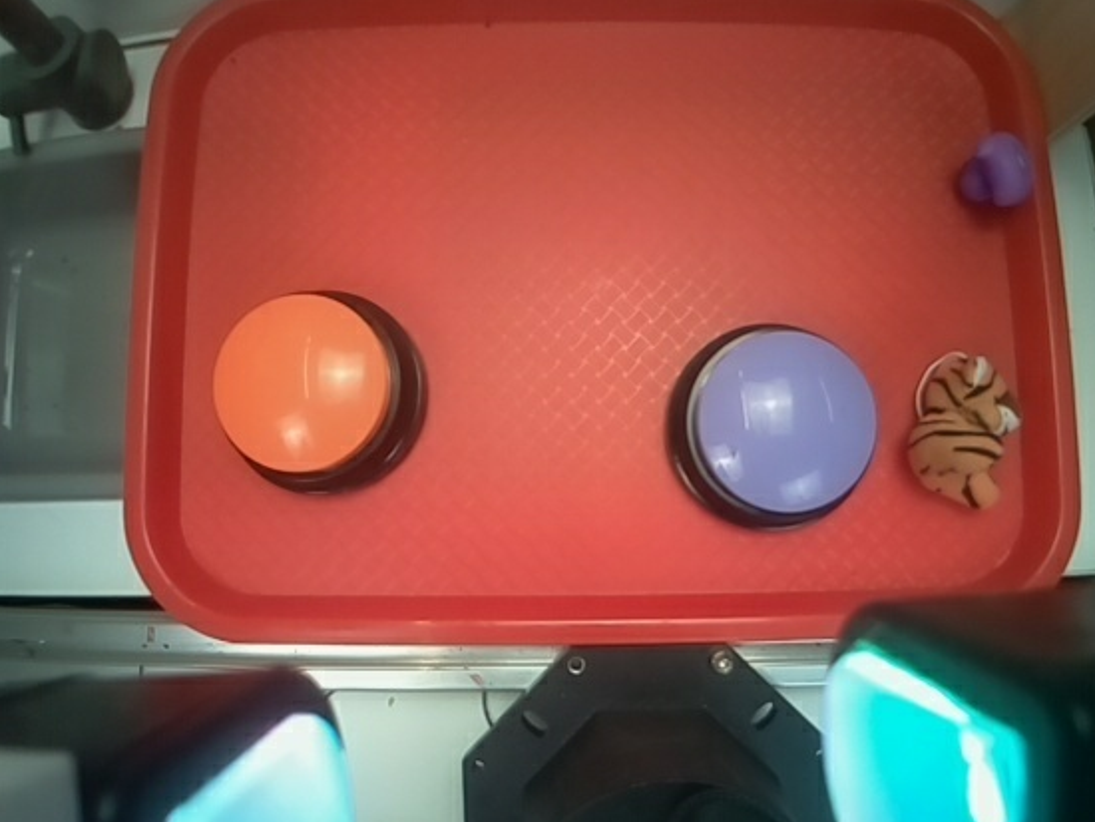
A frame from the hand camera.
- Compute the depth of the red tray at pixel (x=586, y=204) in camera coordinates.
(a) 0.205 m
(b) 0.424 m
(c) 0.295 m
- (c) 0.295 m
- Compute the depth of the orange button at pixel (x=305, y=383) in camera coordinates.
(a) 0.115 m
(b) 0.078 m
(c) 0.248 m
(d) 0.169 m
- (c) 0.248 m
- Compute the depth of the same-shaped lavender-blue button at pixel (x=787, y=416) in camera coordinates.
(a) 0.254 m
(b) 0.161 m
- (a) 0.254 m
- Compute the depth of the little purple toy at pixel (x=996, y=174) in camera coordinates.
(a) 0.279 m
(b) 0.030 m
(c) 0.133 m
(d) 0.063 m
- (a) 0.279 m
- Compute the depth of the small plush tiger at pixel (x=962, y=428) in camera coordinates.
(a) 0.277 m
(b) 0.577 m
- (a) 0.277 m
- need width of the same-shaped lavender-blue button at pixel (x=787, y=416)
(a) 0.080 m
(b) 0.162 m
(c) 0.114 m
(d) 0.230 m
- (a) 0.080 m
